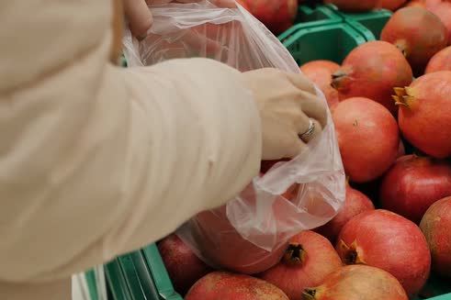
true width of the ripe red pomegranate at (231, 244)	8cm
camera range to the ripe red pomegranate at (231, 244)	93cm
